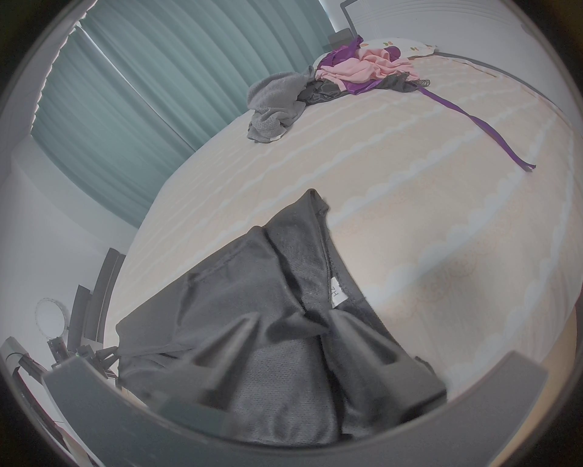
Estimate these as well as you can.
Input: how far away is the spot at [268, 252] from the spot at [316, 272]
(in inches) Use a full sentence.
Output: The vector from the spot at [316, 272] to the spot at [268, 252] has a length of 2.2 inches.
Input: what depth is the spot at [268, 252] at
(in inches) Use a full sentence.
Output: Seen from the camera, the spot at [268, 252] lies at a depth of 6.4 inches.
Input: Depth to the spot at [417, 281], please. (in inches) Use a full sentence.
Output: In this image, the depth of the spot at [417, 281] is roughly 3.5 inches.
